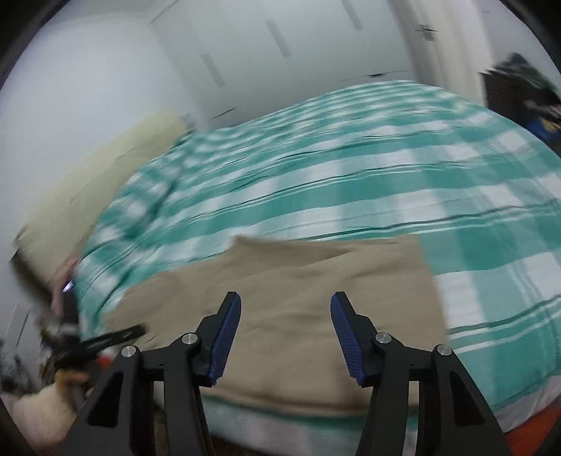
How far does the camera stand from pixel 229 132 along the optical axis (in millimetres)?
1374

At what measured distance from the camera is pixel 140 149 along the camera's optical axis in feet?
3.699

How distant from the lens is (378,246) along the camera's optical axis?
0.856ft

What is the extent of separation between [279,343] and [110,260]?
682 mm

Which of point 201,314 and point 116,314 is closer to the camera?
point 201,314

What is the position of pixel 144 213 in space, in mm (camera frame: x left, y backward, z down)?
(581, -761, -115)

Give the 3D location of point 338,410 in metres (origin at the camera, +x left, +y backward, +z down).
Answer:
(-0.047, -0.140, 0.146)

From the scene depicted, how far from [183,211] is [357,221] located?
57.9cm

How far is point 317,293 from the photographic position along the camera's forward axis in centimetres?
24.4

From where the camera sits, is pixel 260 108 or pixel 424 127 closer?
pixel 424 127

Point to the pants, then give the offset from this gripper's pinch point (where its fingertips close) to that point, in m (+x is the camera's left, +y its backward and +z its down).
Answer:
(298, 281), offset (-0.017, -0.144, 0.015)

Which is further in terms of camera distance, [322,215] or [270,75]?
[270,75]

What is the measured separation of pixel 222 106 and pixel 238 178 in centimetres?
200.4

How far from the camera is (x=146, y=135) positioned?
3.877ft

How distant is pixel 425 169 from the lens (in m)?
0.332

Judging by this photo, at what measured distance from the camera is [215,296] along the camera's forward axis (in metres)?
0.305

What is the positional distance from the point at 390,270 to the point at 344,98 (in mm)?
1145

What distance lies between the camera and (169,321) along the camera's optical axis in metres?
0.292
